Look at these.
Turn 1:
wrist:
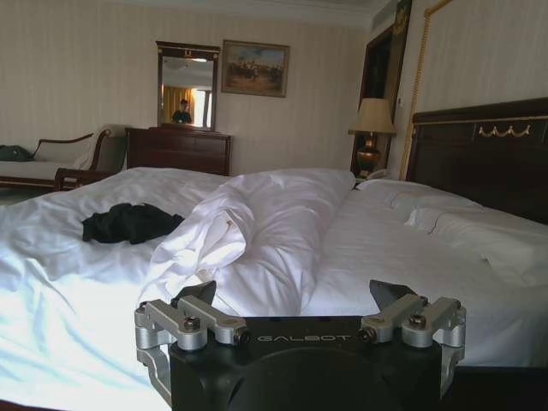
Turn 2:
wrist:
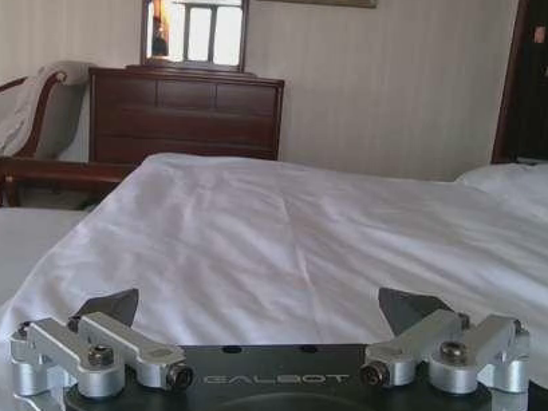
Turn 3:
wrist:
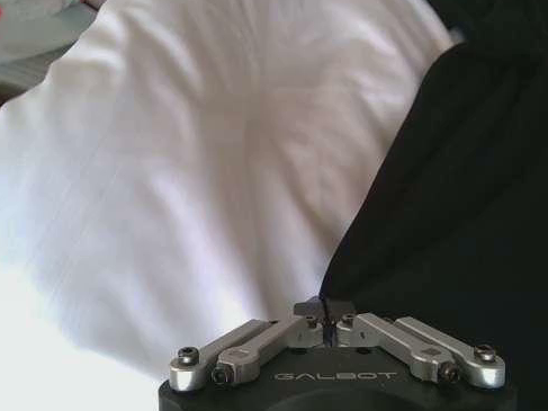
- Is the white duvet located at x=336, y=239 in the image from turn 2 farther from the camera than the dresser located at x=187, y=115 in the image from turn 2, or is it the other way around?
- the dresser
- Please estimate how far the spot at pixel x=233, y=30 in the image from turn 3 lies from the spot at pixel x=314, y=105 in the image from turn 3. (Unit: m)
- 0.09 m
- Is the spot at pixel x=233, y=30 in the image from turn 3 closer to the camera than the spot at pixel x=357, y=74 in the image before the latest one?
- yes
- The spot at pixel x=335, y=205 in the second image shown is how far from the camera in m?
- 1.23 m
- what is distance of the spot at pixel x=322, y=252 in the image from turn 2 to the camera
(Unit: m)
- 0.93 m
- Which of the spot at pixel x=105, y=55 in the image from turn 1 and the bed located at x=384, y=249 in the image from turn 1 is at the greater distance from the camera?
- the spot at pixel x=105, y=55 in the image from turn 1
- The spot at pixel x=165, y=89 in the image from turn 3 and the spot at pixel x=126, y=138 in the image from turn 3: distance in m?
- 0.05 m
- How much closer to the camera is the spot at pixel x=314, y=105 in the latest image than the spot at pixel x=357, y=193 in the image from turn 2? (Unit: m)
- 1.02 m
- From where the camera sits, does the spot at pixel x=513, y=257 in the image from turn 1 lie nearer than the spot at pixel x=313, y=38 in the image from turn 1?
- yes
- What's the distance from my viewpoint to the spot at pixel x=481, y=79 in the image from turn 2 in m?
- 3.68 m
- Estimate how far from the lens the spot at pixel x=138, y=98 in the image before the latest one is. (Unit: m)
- 3.06 m
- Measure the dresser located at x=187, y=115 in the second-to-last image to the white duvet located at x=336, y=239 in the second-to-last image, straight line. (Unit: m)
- 2.25 m
